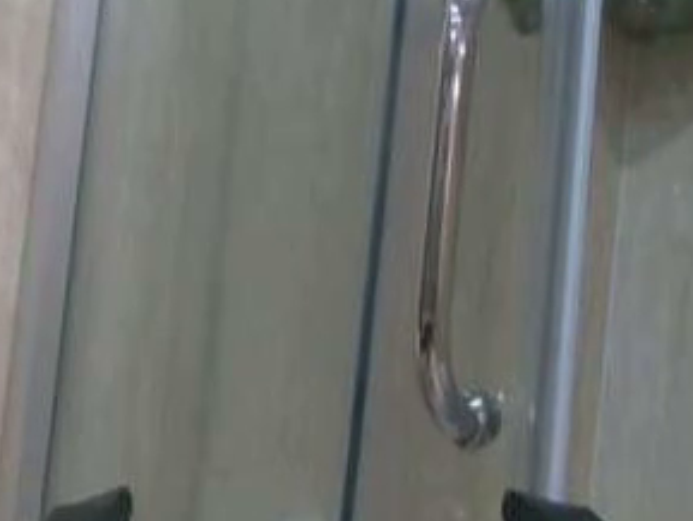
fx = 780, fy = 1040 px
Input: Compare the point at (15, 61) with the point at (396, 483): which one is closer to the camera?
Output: point at (396, 483)
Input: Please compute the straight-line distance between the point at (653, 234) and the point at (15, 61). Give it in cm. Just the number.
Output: 88.4
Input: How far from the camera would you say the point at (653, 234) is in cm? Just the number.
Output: 114.6
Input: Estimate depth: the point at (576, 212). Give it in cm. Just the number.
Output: 33.1
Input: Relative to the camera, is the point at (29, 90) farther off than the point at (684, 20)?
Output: no
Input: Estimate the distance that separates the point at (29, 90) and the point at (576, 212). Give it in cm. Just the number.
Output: 47.3
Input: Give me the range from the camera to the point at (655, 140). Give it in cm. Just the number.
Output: 115.9
